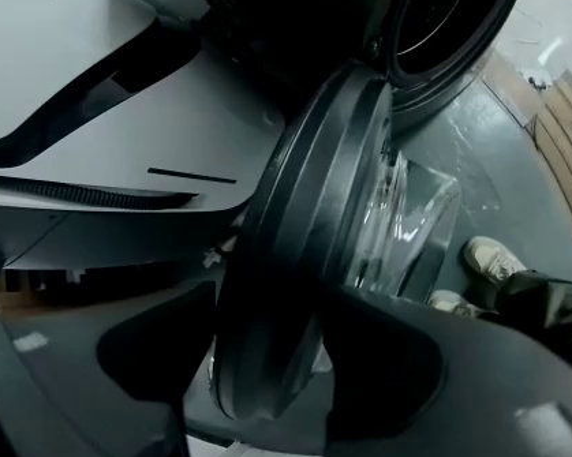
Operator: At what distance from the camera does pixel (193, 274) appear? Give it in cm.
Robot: Around 110.4 cm
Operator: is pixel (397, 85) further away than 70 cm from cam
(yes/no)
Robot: No
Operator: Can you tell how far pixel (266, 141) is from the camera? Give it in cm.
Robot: Around 50.5 cm
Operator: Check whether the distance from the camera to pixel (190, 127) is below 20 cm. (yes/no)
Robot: No
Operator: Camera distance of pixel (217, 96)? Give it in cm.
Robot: Around 33.2 cm
